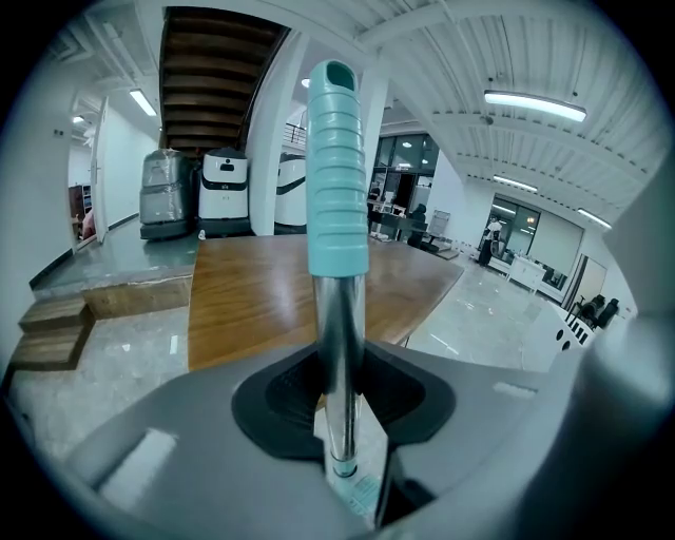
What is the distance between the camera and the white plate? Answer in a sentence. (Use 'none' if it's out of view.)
none

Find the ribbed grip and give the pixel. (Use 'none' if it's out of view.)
(x=335, y=178)

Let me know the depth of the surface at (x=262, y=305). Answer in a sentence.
The distance between the lens and the surface at (x=262, y=305) is 24.8 cm.

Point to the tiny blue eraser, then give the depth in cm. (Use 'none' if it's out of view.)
none

